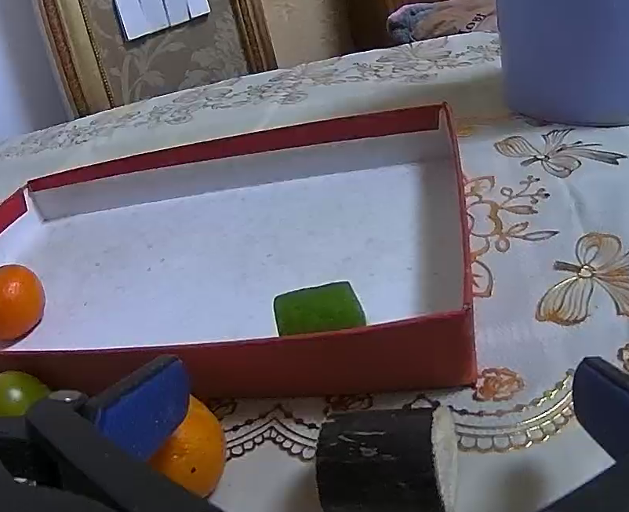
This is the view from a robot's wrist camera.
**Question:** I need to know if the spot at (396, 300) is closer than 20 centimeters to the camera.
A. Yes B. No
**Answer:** B

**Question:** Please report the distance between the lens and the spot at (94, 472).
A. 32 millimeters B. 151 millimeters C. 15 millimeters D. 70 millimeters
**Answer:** D

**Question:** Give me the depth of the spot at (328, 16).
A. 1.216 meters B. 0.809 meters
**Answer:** A

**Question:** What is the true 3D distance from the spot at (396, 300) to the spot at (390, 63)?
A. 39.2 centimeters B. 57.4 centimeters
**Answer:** A

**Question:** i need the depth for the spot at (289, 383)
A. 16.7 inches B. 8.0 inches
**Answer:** B

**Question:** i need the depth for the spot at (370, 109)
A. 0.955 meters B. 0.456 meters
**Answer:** B

